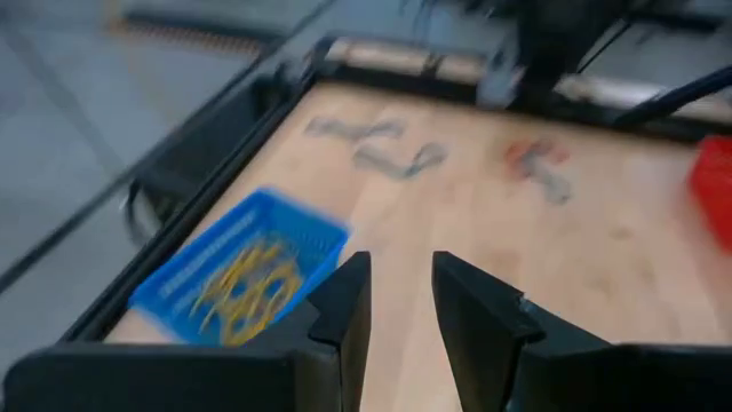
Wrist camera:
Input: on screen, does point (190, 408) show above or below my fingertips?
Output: In the photo, point (190, 408) is below the fingertips.
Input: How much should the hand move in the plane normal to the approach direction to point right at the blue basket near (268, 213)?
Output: It's 4.5 inches to the left and 3.0 inches down in the gripper's frame.
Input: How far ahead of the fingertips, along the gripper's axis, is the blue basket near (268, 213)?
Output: 10.2 inches along the approach axis.
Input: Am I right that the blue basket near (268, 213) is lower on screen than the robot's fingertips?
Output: No.
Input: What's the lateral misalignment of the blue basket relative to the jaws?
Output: That's 4.5 inches to the left.
